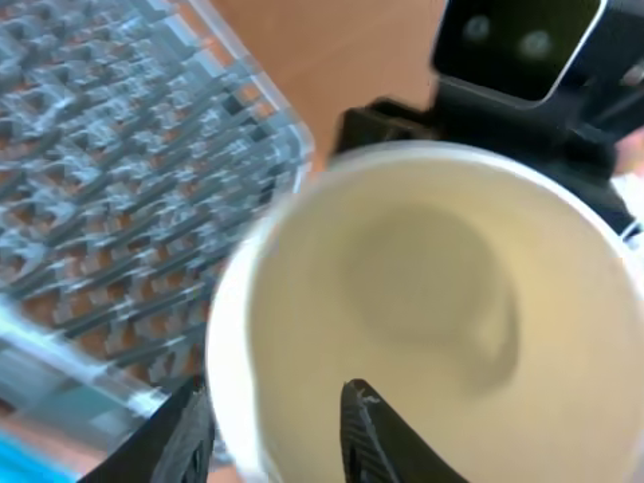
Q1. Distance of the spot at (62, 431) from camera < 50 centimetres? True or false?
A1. True

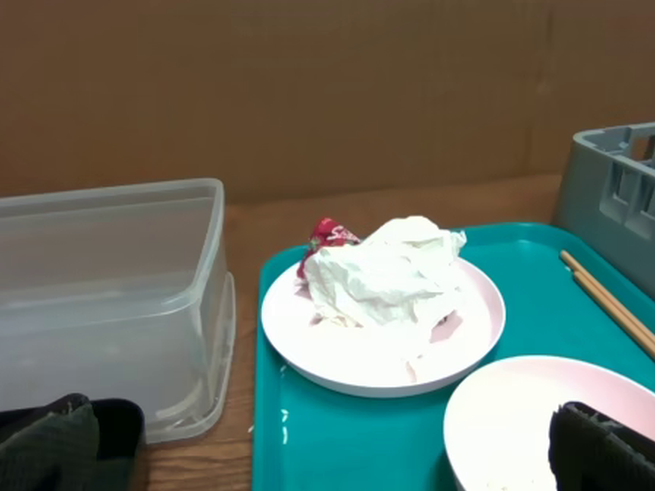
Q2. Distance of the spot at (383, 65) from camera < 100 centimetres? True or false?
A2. True

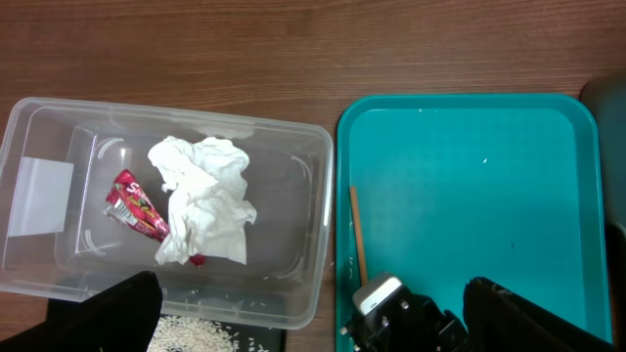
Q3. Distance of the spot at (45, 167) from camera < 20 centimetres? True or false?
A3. False

